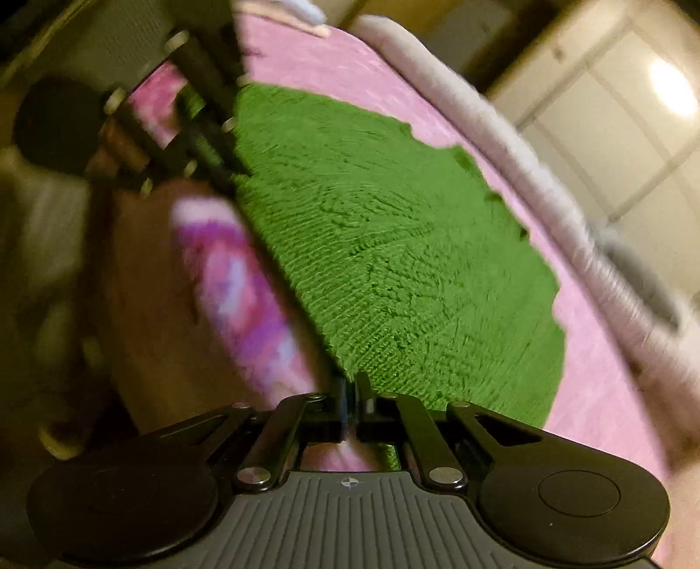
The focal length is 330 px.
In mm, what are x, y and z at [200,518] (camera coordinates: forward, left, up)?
(42, 25, -36)

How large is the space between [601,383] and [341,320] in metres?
0.53

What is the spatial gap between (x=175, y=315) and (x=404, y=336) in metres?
0.12

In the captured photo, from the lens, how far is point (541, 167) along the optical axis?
760 millimetres

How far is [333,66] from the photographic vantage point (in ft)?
1.77

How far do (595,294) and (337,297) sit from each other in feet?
2.71

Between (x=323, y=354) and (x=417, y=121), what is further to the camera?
(x=417, y=121)

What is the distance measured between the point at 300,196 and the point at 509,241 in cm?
35.5

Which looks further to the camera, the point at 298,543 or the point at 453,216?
the point at 453,216

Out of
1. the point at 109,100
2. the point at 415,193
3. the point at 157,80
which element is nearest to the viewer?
the point at 109,100

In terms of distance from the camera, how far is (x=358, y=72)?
2.024 ft

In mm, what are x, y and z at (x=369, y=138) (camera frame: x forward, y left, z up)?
(324, -21, 181)

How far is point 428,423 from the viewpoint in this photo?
0.261 ft

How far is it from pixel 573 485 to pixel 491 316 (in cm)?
22.8

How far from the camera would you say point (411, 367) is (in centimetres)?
17.9

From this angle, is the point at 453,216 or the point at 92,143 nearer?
the point at 92,143

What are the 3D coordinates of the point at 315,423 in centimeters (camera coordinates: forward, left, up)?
(8.9, 1.0, -3.4)

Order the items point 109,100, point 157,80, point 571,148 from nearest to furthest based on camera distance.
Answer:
point 109,100 < point 157,80 < point 571,148

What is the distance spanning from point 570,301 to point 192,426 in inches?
26.77

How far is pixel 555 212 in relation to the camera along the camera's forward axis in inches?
27.69

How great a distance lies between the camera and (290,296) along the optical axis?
0.17 m

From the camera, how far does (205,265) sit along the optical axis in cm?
14.9

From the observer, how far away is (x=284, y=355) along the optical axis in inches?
5.80
